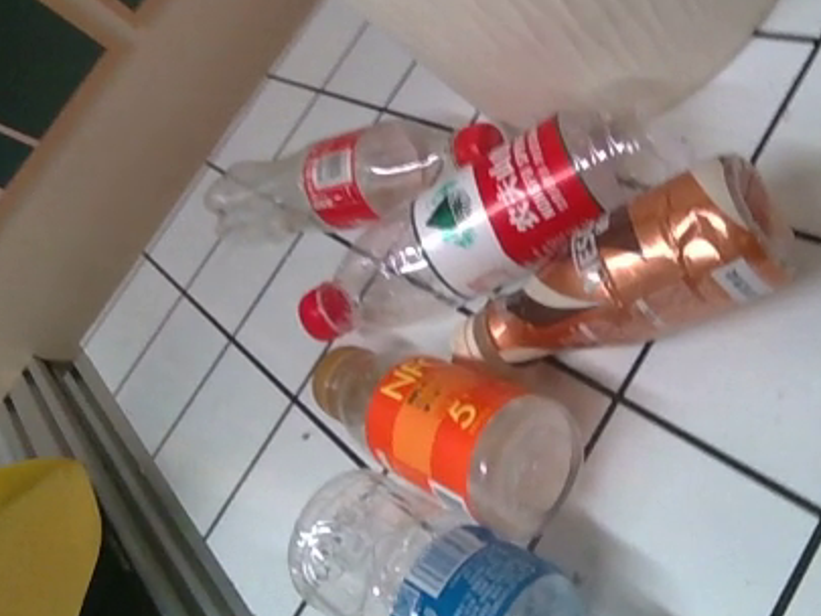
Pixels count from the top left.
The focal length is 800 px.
Measured at the fingertips, my distance to the orange-label bottle seen at (451, 436) is 0.24 metres.
